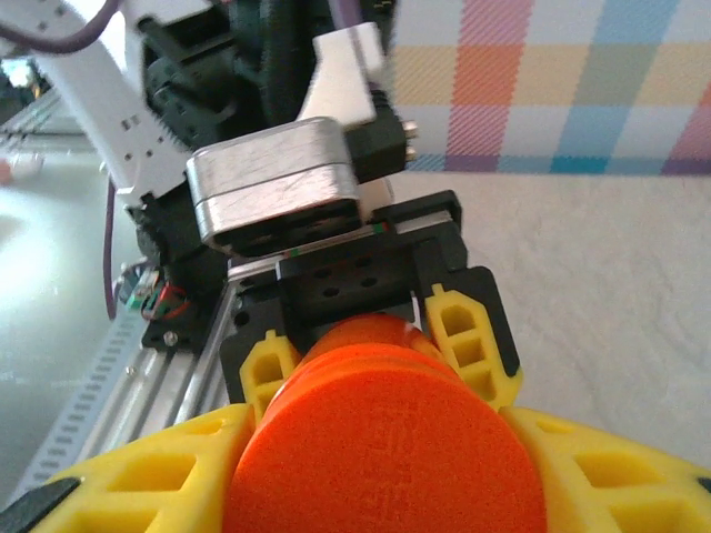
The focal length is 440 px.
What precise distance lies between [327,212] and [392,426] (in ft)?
0.203

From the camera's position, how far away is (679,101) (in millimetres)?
625

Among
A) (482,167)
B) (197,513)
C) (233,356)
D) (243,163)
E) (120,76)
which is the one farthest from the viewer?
(482,167)

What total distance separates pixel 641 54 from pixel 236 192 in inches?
27.28

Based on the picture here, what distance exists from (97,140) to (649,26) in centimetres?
66.6

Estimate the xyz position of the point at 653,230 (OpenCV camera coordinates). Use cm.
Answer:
(39.2, -4.9, 55.9)

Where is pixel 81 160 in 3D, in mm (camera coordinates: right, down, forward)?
(-462, -185, 744)

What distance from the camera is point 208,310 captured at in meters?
0.490

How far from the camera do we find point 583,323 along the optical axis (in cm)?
46.6

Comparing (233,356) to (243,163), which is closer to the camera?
(243,163)

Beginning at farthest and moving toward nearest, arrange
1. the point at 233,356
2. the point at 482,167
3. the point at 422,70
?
1. the point at 482,167
2. the point at 422,70
3. the point at 233,356

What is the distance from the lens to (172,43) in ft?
0.764

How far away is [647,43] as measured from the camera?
0.575 metres

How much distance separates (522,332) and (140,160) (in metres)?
0.414

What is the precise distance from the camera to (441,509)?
65mm

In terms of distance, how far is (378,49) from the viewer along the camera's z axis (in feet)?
0.402

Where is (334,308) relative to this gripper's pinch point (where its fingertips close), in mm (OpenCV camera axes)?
(-8, -19, 83)

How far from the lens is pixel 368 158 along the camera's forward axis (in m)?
0.118

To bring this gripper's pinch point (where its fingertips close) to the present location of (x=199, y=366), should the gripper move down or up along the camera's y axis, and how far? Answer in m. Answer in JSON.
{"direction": "down", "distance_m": 0.068}

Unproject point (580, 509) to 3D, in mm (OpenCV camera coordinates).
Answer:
(30, 31, 56)

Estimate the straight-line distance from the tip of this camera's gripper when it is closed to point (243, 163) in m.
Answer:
0.069

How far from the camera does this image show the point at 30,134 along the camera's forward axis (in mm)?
820

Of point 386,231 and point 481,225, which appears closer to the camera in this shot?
point 386,231

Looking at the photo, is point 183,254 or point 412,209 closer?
point 412,209

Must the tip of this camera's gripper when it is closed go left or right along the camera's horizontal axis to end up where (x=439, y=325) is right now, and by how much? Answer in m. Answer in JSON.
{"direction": "right", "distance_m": 0.029}

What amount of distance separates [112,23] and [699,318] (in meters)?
0.588

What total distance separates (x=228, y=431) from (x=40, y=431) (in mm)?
450
